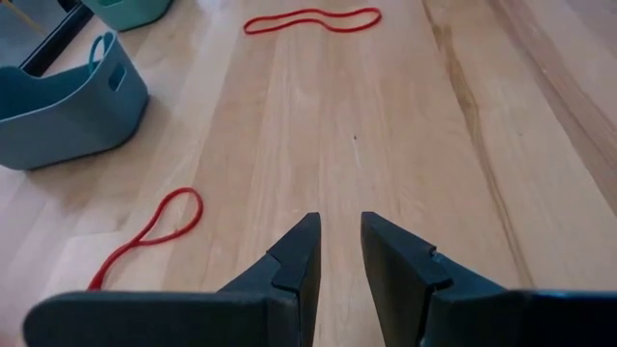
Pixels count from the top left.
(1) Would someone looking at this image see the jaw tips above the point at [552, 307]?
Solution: Yep.
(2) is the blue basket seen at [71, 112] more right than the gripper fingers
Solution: Nope.
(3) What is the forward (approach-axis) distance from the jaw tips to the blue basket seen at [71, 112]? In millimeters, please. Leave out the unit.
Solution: 136
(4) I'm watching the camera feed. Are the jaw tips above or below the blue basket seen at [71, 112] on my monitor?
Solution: Below.
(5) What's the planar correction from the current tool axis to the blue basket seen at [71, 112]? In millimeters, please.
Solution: left: 189, then up: 22
